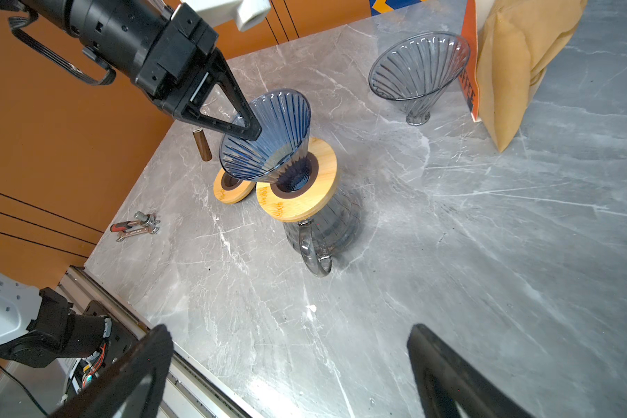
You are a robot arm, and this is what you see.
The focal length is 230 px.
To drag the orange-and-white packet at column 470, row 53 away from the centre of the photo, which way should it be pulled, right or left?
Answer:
Right.
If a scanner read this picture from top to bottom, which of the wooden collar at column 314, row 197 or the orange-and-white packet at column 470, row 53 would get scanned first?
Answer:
The orange-and-white packet.
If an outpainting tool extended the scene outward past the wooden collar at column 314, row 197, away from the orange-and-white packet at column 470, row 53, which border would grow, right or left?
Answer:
Left.
